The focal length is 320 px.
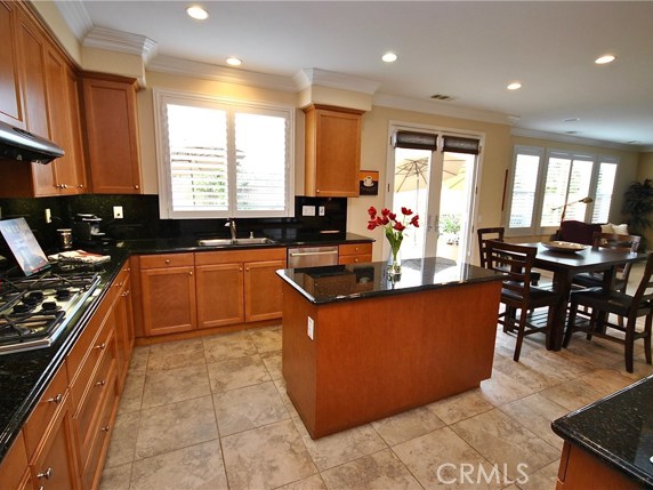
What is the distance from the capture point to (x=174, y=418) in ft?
6.84

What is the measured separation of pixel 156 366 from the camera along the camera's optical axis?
2676mm

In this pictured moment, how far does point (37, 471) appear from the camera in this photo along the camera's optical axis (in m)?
0.91

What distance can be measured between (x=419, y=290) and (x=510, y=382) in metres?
1.36

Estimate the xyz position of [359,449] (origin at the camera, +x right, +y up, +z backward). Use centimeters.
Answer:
(19, -119, -189)

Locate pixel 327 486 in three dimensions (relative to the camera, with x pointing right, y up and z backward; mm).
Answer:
(1, -1228, -1654)

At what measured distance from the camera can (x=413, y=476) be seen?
173cm

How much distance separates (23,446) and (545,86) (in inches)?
192

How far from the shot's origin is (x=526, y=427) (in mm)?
2121

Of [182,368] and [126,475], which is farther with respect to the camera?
[182,368]

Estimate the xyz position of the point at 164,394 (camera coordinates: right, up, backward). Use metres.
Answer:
(-1.17, -1.08, -2.32)

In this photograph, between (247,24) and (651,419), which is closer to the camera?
(651,419)

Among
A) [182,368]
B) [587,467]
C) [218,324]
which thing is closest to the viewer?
[587,467]

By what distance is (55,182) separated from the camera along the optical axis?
7.03 ft

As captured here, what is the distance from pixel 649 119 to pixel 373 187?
4.39 m

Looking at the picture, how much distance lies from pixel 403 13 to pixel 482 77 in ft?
5.36

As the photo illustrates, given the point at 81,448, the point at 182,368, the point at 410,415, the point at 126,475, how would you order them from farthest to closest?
the point at 182,368 → the point at 410,415 → the point at 126,475 → the point at 81,448

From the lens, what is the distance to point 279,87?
11.9 feet

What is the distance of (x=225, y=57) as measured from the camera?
10.1 feet

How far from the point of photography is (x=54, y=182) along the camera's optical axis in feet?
6.98

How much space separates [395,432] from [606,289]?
282 centimetres

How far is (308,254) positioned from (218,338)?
125cm

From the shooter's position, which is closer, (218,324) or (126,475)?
(126,475)
